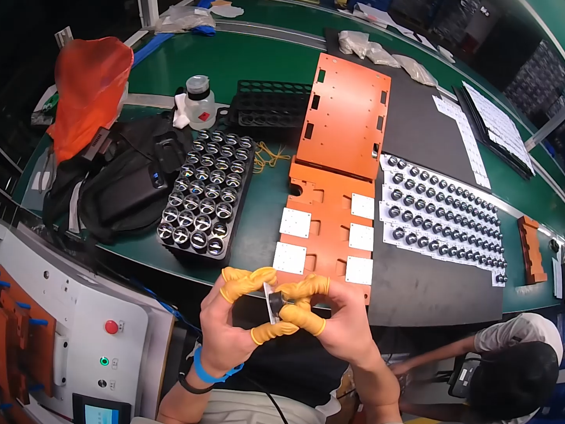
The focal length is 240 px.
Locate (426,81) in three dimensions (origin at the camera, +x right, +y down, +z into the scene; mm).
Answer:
(562, -510, 705)

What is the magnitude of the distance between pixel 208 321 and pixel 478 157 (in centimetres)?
89.2

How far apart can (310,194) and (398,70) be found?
69.9 centimetres

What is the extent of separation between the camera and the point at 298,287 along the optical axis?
23.7cm

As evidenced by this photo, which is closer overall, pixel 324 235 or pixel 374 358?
pixel 374 358

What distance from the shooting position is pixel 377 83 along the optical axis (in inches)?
16.25

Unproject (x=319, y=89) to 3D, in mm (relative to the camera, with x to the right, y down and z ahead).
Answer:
(71, -233, 410)

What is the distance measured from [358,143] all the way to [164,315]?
585mm

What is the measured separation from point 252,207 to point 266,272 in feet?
0.705

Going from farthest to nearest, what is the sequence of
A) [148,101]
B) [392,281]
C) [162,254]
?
[148,101] → [392,281] → [162,254]

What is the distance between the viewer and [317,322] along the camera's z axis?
220 mm

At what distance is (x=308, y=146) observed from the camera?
1.378 feet

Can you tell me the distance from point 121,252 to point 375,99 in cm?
56.0

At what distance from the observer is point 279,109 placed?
0.436 meters

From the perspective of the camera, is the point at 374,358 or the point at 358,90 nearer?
the point at 374,358

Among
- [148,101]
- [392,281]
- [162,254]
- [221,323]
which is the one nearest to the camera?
[221,323]

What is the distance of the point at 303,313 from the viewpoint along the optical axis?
0.720 feet

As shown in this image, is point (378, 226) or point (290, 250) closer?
point (290, 250)

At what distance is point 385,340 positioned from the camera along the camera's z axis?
81.3cm

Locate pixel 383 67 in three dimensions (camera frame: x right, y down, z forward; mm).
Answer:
(363, -519, 692)

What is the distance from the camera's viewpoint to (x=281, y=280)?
350 millimetres

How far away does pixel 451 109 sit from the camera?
67.1 cm

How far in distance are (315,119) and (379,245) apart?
0.878 feet
